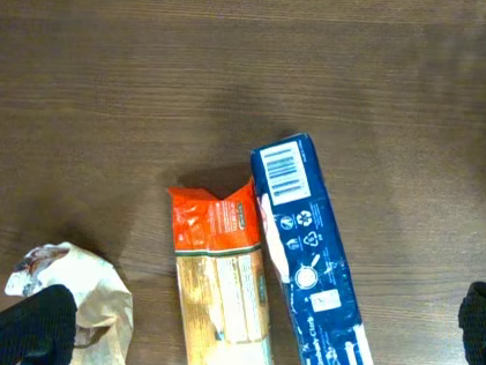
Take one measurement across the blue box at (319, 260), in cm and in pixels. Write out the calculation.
True size ≈ 5.4 cm
Endpoints: (278, 272), (344, 254)
Size in pixels = √((344 − 278)² + (272 − 254)²) = 68 px
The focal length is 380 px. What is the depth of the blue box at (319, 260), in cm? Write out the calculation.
Distance from the camera = focal length × true size / size in pixels = 380 × 5.4 / 68 = 30.2 cm
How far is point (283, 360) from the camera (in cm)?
36.4
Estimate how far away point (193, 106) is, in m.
0.387
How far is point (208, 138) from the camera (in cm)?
38.4
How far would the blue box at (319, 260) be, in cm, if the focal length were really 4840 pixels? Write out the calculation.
Distance from the camera = focal length × true size / size in pixels = 4840 × 5.4 / 68 = 384.4 cm
